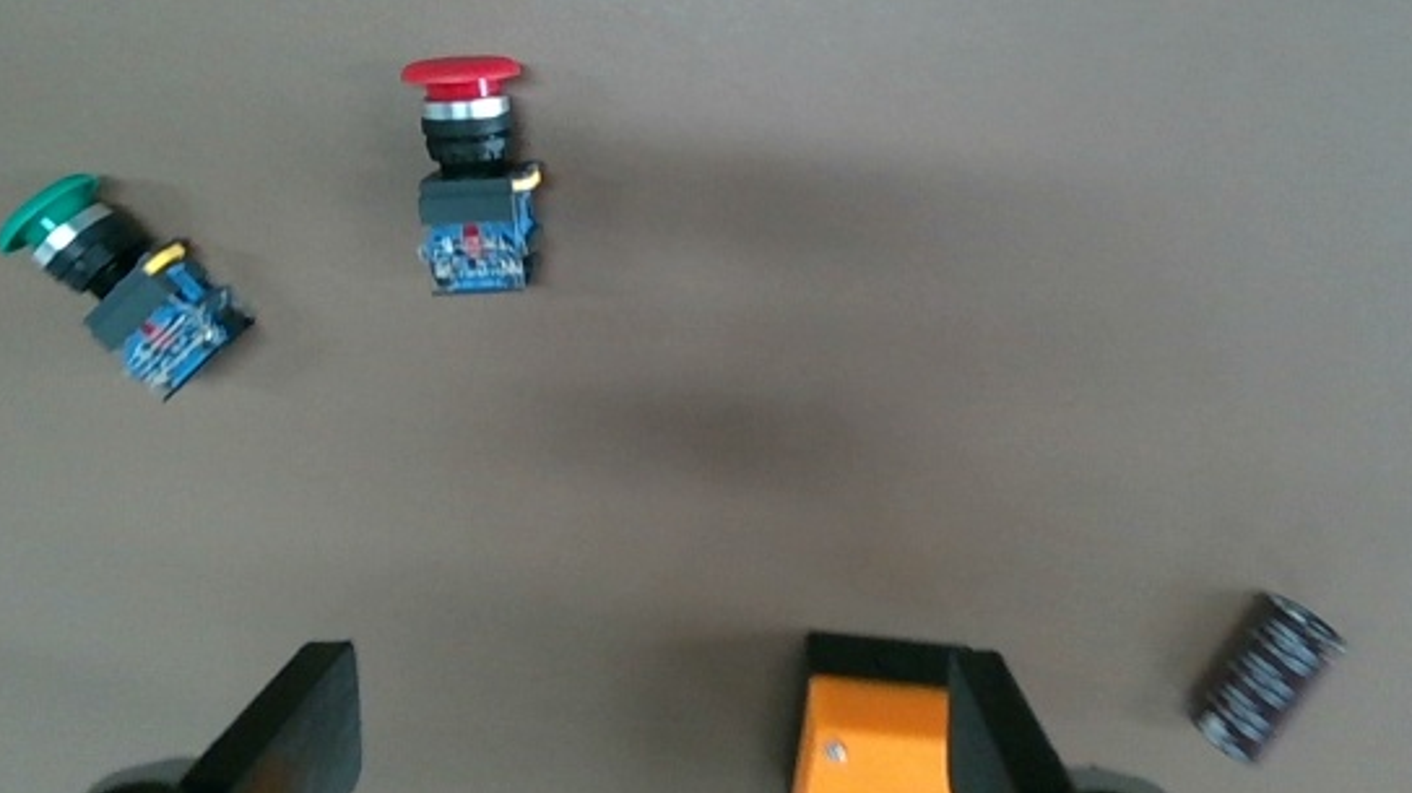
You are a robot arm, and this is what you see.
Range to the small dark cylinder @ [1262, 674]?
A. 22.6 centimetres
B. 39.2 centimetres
B
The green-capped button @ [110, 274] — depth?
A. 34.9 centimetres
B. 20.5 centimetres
A
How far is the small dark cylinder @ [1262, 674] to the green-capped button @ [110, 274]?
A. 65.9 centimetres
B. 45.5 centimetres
B
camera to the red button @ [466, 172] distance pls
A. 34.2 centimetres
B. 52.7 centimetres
A
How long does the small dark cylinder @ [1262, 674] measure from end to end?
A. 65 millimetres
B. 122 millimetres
A
